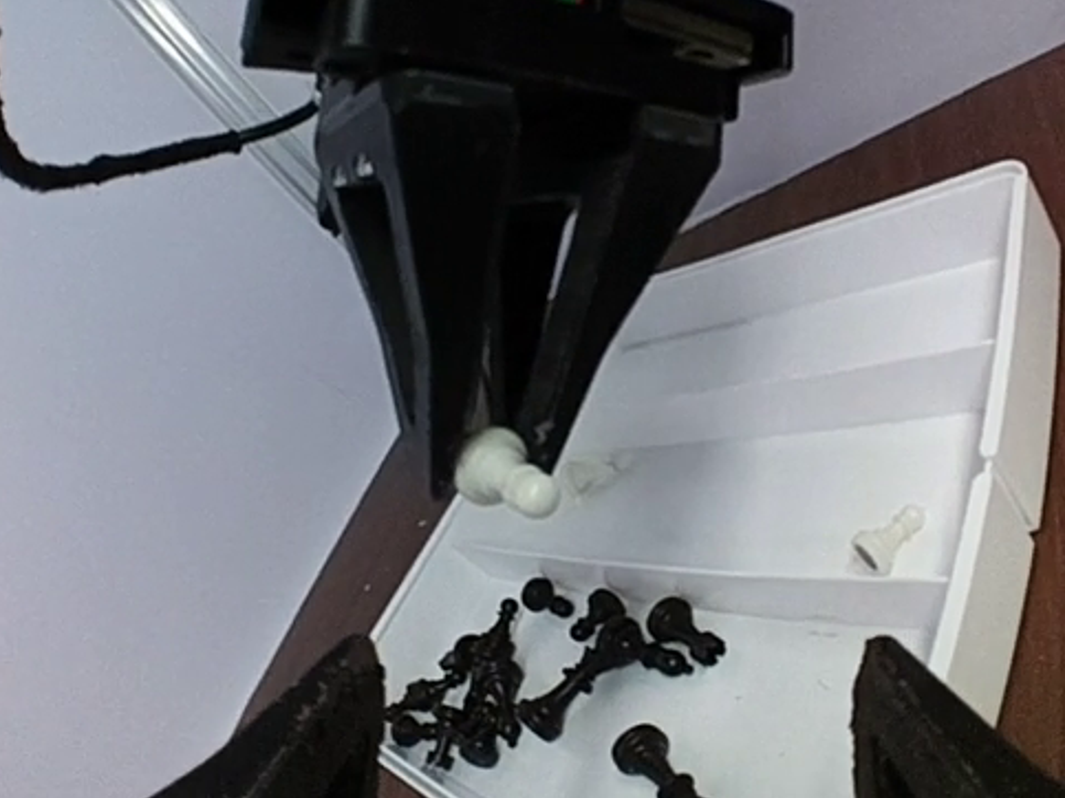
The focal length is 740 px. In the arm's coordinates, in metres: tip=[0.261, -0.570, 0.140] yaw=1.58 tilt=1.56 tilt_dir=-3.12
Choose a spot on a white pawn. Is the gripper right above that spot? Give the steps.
White pawn: pixel (497, 472)
Going straight down, the gripper lands: below the image
Error right in the image ≈ -0.015 m
Error up in the image ≈ 0.041 m
Image right, in the arm's axes = (cos(yaw), sin(yaw)) = (cos(1.58), sin(1.58)) = (-0.009, 1.000)
Image up, in the arm's axes = (-sin(yaw), cos(yaw)) = (-1.000, -0.009)
Move = error right × image right + error up × image up = -0.015 × (-0.009, 1.000) + 0.041 × (-1.000, -0.009) = (-0.041, -0.015) m
Goal = tip + move = (0.261, -0.570) + (-0.041, -0.015) = (0.220, -0.585) m
Length of the move = √((-0.041)² + (-0.015)²) = 0.044 m
Lined up (within 0.02 m)? 0.044 ≥ 0.02, so no
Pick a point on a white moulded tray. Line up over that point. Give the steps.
White moulded tray: pixel (836, 373)
Going straight down, the gripper lands: below the image
Error right in the image ≈ 0.030 m
Error up in the image ≈ 0.161 m
Image right, in the arm's axes = (cos(yaw), sin(yaw)) = (cos(1.58), sin(1.58)) = (-0.009, 1.000)
Image up, in the arm's axes = (-sin(yaw), cos(yaw)) = (-1.000, -0.009)
Move = error right × image right + error up × image up = 0.030 × (-0.009, 1.000) + 0.161 × (-1.000, -0.009) = (-0.161, 0.029) m
Goal = tip + move = (0.261, -0.570) + (-0.161, 0.029) = (0.100, -0.541) m
Length of the move = √((-0.161)² + 0.029²) = 0.164 m
Already lined up (within 0.02 m)? 0.164 ≥ 0.02, so no
